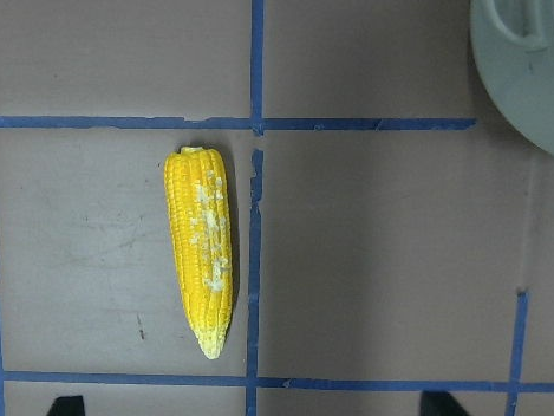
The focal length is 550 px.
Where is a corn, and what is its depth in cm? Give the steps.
Pixel: (195, 173)
Edges: (192, 148), (210, 358)
Apparent size = sqrt((210 - 192)**2 + (358 - 148)**2) = 211 px
True size ~ 18.8 cm
Distance = focal length * true size / apparent size = 550 * 18.8 / 211 = 49.0 cm
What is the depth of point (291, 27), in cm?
45.5
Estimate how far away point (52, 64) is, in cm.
46.9
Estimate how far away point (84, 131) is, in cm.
47.9
